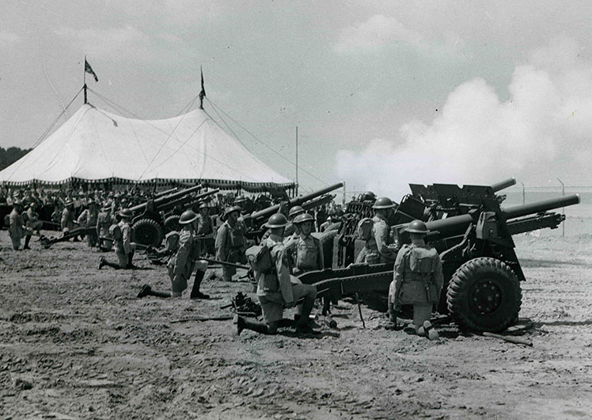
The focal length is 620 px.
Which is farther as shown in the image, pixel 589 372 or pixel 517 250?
pixel 517 250

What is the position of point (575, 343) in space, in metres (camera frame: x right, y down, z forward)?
(3.33, 1.59, 7.39)

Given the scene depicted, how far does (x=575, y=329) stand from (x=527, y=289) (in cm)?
349

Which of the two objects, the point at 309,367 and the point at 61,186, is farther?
the point at 61,186

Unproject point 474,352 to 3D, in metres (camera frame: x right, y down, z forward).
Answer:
(1.98, 1.58, 6.90)

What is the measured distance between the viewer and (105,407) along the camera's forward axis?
16.1ft

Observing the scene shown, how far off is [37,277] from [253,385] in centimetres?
907

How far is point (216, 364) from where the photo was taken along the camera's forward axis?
20.4 feet

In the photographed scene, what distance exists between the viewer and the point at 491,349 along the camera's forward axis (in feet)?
23.1

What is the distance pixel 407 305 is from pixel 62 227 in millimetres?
17651

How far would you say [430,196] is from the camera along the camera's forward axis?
9.84 metres

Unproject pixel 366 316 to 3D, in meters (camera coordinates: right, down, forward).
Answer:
(1.04, 1.56, 9.12)

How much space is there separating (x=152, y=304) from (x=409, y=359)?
15.7 feet

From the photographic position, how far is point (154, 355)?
6.62 m

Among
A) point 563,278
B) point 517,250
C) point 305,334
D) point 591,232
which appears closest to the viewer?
point 305,334

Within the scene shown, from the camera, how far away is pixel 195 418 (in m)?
4.72

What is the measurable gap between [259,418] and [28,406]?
1848 mm

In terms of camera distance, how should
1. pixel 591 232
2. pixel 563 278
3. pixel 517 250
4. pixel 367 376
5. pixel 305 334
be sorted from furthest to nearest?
1. pixel 591 232
2. pixel 517 250
3. pixel 563 278
4. pixel 305 334
5. pixel 367 376

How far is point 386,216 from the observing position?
923 cm

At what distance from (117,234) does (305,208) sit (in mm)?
5393

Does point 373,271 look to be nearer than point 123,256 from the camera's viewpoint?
Yes

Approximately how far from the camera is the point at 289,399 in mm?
5184

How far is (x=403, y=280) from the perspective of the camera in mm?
7547
